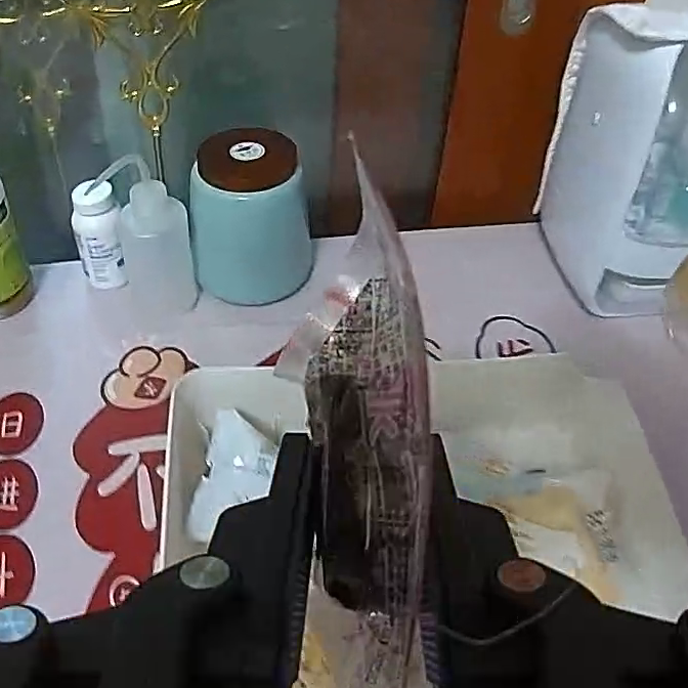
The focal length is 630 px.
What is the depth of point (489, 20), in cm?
55.5
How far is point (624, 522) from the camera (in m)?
0.400
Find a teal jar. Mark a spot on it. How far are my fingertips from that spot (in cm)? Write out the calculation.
Where the fingertips would meet: at (348, 460), depth: about 13.1 cm
Teal jar: at (249, 214), depth: about 51.3 cm
Forward = object depth - fingertip depth = 51.3 - 13.1 = 38.2 cm
Right of the fingertips: about -8.2 cm
Down from the fingertips: about -10.2 cm
Distance = sqrt(forward^2 + right^2 + down^2) = sqrt(38.2^2 + (-8.2)^2 + (-10.2)^2) = 40.4 cm
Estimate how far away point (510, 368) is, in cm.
44.3
